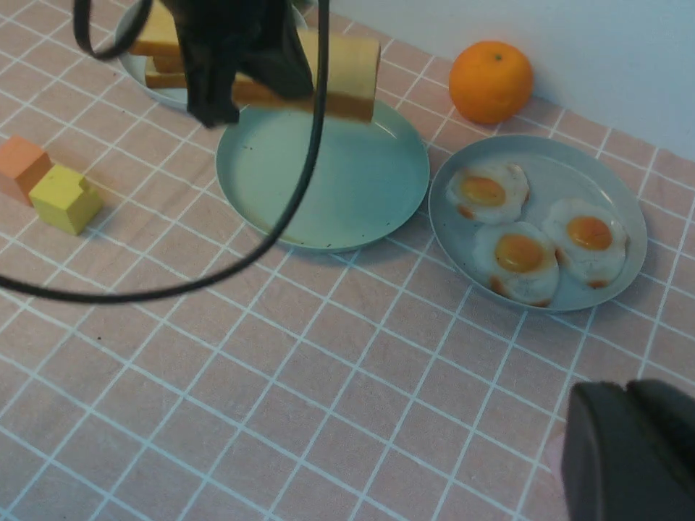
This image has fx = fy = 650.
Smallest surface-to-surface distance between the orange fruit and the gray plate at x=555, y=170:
2.2 cm
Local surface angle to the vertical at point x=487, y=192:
84 degrees
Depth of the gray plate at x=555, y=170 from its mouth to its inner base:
1.4 cm
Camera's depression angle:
56 degrees
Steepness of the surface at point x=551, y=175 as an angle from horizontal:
2 degrees
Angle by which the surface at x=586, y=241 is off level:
8 degrees
